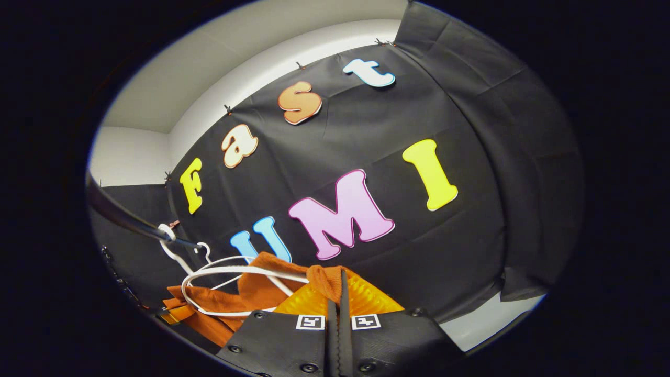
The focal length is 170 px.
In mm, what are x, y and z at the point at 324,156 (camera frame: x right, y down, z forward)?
(-45, -157, 630)

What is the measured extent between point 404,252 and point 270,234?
544 mm

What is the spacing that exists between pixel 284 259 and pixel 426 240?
0.578 metres

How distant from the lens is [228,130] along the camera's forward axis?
73.6 centimetres

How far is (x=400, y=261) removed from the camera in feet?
1.822

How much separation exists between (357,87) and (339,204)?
614 mm

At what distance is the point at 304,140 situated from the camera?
65.6 cm

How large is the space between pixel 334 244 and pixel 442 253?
1.436ft

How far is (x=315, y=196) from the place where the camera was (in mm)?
619

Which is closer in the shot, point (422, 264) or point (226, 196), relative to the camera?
point (422, 264)

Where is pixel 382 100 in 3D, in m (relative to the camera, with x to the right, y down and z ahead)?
(0.204, -0.462, 0.614)

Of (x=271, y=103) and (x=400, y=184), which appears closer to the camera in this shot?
(x=400, y=184)

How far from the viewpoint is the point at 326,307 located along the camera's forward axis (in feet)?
0.258

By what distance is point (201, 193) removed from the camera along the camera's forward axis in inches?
28.61

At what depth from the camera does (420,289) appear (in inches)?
21.27

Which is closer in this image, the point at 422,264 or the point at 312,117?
the point at 422,264

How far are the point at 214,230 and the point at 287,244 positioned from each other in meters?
0.462

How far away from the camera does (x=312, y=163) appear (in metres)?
0.633

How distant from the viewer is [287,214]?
640 mm

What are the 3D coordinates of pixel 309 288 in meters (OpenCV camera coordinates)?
(-0.020, 0.080, 0.103)

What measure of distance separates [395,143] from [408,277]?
603mm
